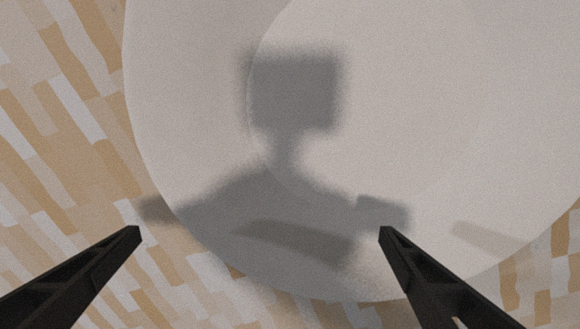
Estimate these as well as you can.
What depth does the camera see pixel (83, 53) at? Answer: About 0.10 m
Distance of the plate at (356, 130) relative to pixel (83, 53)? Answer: About 0.11 m
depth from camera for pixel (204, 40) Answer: About 0.09 m
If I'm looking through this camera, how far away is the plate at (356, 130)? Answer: About 0.11 m
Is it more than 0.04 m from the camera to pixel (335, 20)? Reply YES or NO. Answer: YES
